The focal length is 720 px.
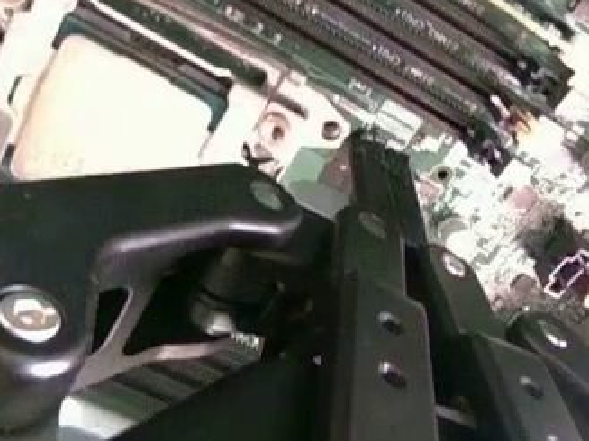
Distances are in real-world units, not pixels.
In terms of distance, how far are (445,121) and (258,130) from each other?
1.82 inches

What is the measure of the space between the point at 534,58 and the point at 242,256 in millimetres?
95

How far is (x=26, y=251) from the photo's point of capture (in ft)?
0.27

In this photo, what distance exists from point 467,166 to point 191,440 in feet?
0.43

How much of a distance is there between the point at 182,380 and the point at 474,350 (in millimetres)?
144

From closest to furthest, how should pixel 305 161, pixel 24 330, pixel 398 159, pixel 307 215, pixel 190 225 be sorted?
pixel 24 330 < pixel 190 225 < pixel 307 215 < pixel 398 159 < pixel 305 161

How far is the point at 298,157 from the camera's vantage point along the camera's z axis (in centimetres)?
18.5

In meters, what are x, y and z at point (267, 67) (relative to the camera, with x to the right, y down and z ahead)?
(-0.006, -0.037, 0.174)

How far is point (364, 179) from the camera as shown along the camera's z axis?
14.5cm

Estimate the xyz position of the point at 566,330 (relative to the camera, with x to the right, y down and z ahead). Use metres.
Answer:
(0.047, 0.019, 0.123)

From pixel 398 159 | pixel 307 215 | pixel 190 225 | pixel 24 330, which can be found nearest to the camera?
pixel 24 330

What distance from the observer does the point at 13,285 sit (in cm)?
7.6

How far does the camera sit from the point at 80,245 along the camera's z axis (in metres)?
0.09

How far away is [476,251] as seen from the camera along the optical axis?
0.20m

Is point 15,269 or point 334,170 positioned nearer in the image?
point 15,269

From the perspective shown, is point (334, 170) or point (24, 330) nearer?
point (24, 330)

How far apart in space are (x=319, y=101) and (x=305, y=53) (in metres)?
0.01

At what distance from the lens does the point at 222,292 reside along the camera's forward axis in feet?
0.37

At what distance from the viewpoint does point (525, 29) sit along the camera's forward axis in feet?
0.55

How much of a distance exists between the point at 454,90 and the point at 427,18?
20mm

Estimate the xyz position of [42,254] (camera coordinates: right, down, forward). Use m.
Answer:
(-0.029, 0.004, 0.082)

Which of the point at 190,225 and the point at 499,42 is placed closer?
the point at 190,225

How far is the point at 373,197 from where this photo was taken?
0.459 feet
